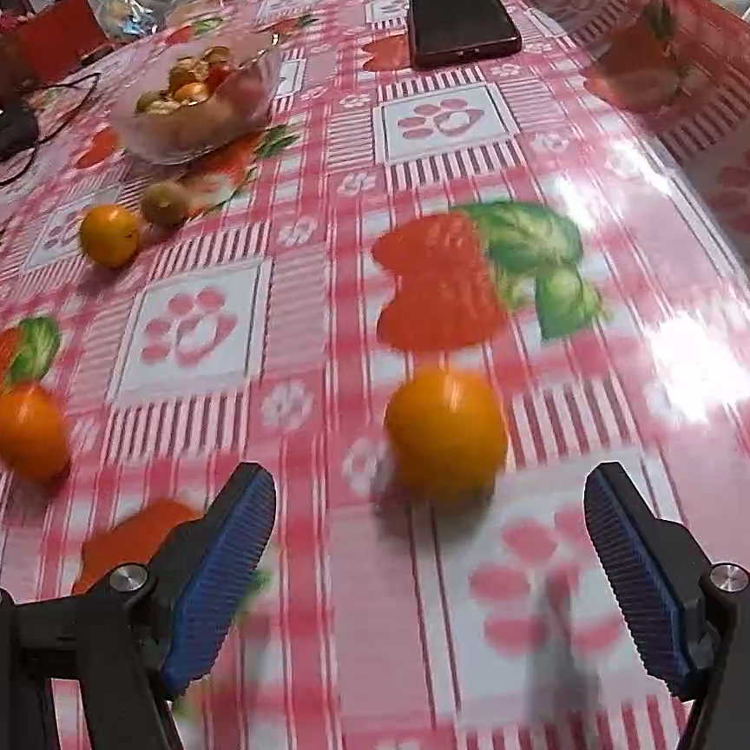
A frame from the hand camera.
Prompt: What's the orange fruit at x=445, y=424's width? Round it. Write numbers in words.
Response: Three centimetres.

Prompt: Find the depth of the orange fruit at x=445, y=424. Round it. Write numbers in words.
Response: Thirteen centimetres.

